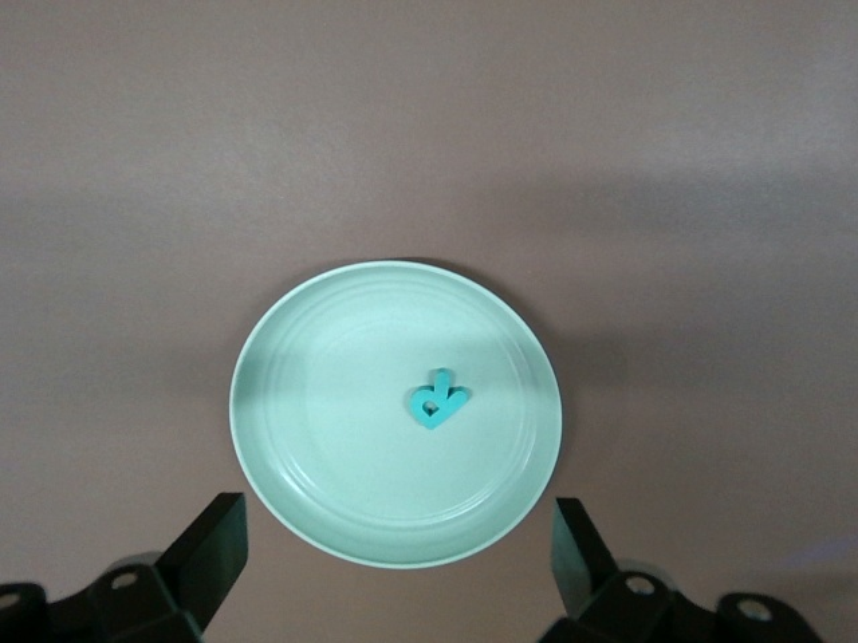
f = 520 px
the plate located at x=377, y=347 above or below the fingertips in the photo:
above
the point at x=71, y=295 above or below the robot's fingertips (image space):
above
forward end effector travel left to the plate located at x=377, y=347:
161 millimetres
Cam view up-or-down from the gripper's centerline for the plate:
up
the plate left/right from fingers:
24 millimetres left
